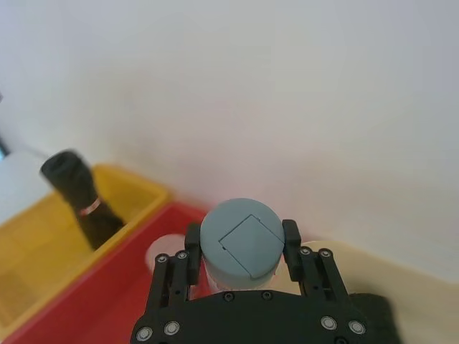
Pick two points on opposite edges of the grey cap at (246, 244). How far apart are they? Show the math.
Actual size ≈ 4.7 cm
Edges: (200, 244), (284, 244)
Apparent size = 284 − 200 = 84 px
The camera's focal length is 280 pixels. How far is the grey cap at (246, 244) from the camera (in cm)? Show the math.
Depth = focal length × actual size ÷ apparent size = 280 × 4.7 ÷ 84 = 15.7 cm
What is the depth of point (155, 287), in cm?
13.4
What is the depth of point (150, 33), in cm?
28.5
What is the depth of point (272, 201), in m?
0.335
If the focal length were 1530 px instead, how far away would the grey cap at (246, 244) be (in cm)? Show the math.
Depth = focal length × actual size ÷ apparent size = 1530 × 4.7 ÷ 84 = 85.6 cm
